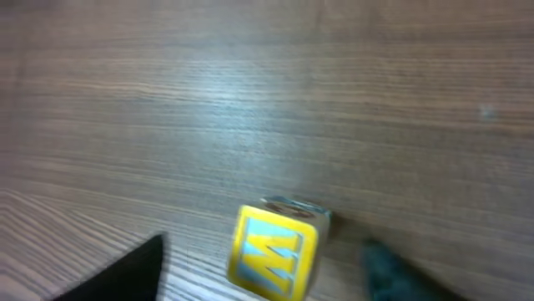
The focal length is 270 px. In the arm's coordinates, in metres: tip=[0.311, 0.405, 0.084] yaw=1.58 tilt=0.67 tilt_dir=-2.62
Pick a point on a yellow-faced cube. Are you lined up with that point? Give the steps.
Yellow-faced cube: pixel (282, 224)
Spot straight below the gripper: (267, 247)
Error right in the image ≈ 0.005 m
Error up in the image ≈ 0.008 m
Image right, in the arm's axes = (cos(yaw), sin(yaw)) = (cos(1.58), sin(1.58)) = (-0.009, 1.000)
Image up, in the arm's axes = (-sin(yaw), cos(yaw)) = (-1.000, -0.009)
Move = error right × image right + error up × image up = 0.005 × (-0.009, 1.000) + 0.008 × (-1.000, -0.009) = (-0.008, 0.005) m
New position = tip + move = (0.311, 0.405) + (-0.008, 0.005) = (0.303, 0.410) m
Length of the move = √((-0.008)² + 0.005²) = 0.009 m
Lined up (within 0.02 m)? 0.009 < 0.02, so yes
